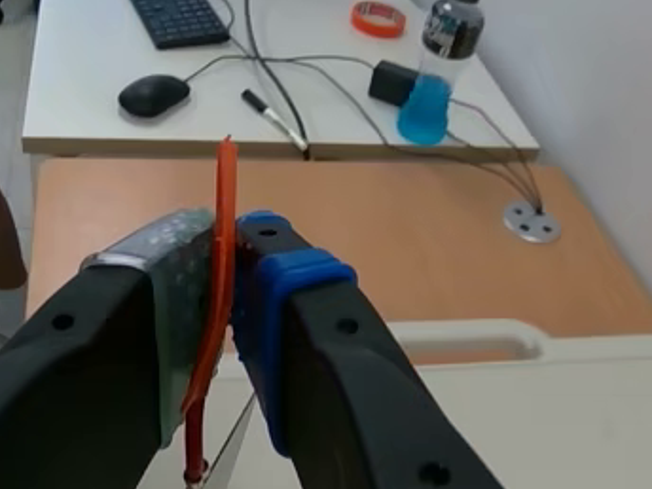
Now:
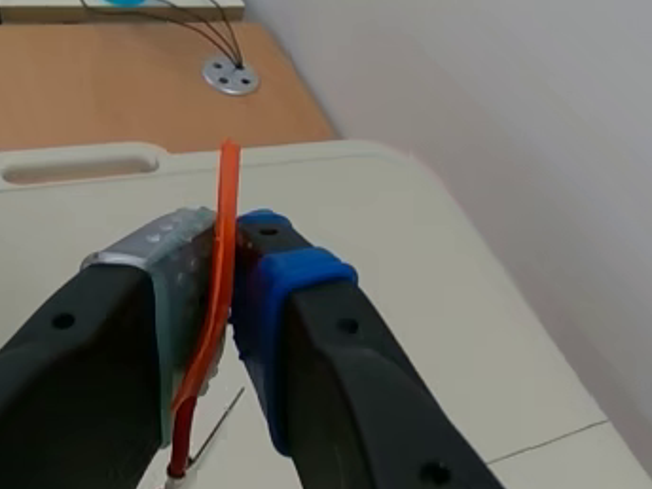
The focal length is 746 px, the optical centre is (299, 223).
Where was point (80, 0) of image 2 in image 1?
[381, 139]
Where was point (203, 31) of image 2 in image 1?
[501, 173]
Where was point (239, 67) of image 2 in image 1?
[539, 213]
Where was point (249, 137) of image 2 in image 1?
[554, 291]
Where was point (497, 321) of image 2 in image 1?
out of view
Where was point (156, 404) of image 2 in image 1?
on the gripper
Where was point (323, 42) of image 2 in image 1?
[634, 193]
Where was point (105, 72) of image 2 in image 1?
[407, 213]
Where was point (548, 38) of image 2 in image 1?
out of view
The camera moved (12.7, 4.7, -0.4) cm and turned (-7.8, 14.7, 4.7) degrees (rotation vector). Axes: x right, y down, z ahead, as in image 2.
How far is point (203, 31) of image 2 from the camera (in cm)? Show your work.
Same point in image 1: (501, 173)
Lens distortion: small
Corrected for the turn = (501, 173) rotated by (7.8, -14.7, -4.7) degrees = (298, 64)
Disparity in x = 298 - 203 = 95 px
Pixels from centre = 298 - 299 = -1 px
Depth = (focal length * move right - pixels from centre * move ahead) / disparity = (746 * 12.7 - (-1) * (-0.4)) / 95 = (9474.2 - 0.4) / 95 = 9473.8 / 95 = 99.7 cm
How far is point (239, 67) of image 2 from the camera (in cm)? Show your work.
Same point in image 1: (539, 213)
Lens distortion: small
Corrected for the turn = (539, 213) rotated by (7.8, -14.7, -4.7) degrees = (336, 102)
Disparity in x = 336 - 239 = 97 px
Pixels from centre = 336 - 299 = 37 px
Depth = (focal length * move right - pixels from centre * move ahead) / disparity = (746 * 12.7 - 37 * (-0.4)) / 97 = (9474.2 - (-14.8)) / 97 = 9489 / 97 = 97.8 cm
